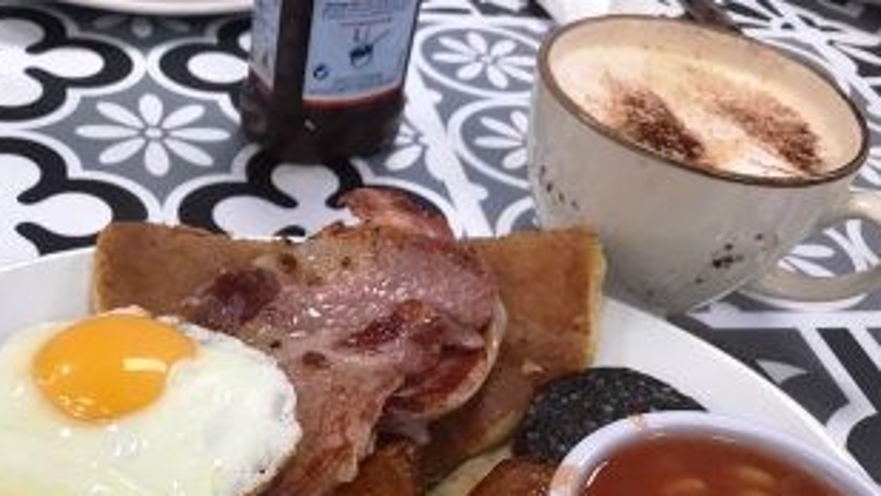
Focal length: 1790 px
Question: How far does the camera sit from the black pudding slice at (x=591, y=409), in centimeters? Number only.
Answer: 49.0

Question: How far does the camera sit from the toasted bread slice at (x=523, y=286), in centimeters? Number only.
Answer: 53.7

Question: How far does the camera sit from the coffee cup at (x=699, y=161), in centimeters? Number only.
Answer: 53.8

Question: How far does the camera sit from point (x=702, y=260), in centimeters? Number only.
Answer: 54.3

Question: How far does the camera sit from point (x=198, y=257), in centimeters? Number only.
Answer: 53.4

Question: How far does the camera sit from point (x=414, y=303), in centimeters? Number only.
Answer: 50.5

